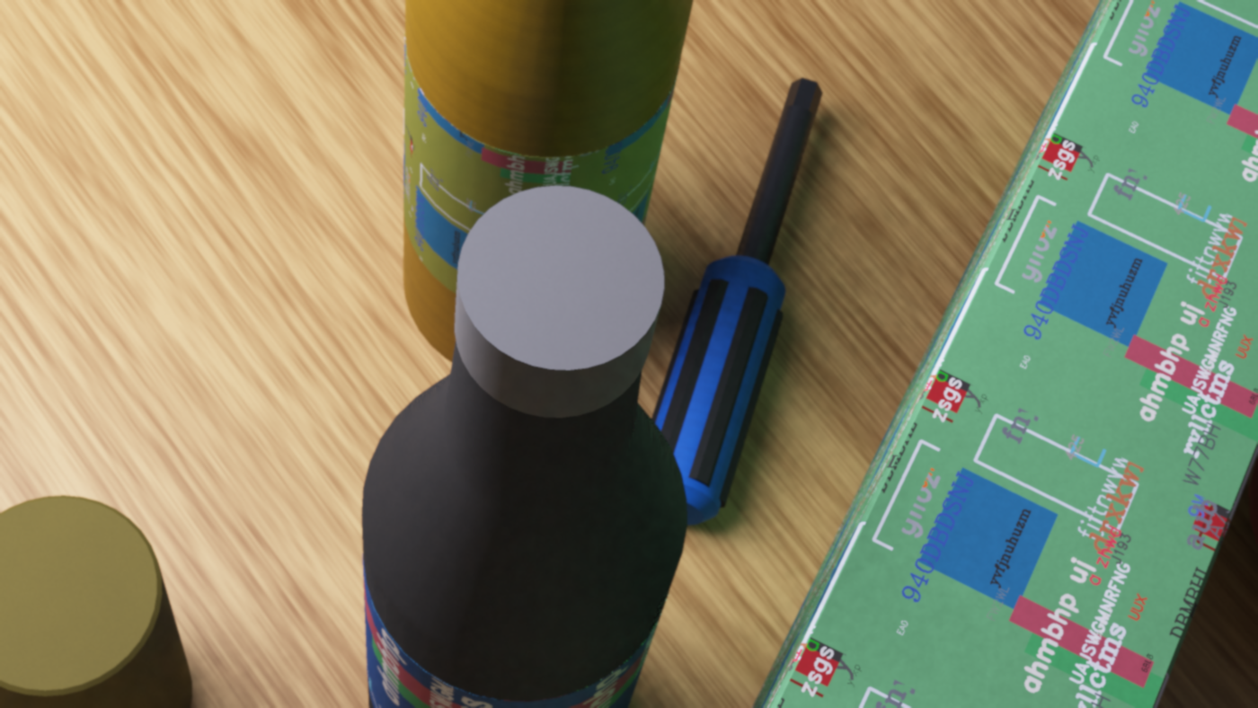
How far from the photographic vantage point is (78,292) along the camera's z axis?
55.5 cm

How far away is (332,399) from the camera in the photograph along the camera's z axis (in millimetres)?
550

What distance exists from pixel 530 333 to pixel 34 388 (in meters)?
0.27

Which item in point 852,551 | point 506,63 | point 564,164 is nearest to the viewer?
point 852,551

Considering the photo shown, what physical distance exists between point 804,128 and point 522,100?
16.2cm

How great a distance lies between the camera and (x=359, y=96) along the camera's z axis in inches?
23.18

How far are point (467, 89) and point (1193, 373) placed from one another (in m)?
0.16

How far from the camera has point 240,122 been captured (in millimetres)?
582

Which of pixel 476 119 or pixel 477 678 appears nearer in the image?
pixel 477 678

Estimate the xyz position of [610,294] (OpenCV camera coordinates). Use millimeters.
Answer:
(-3, -9, 311)

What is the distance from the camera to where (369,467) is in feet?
1.29

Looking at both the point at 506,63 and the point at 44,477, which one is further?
the point at 44,477

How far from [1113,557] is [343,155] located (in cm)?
29.5

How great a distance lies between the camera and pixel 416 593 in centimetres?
37.8

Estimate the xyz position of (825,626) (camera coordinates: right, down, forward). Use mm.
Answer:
(31, 42, 334)

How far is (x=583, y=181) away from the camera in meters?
0.47

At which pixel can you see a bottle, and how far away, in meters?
(528, 476), 0.341 meters

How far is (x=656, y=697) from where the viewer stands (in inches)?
20.65
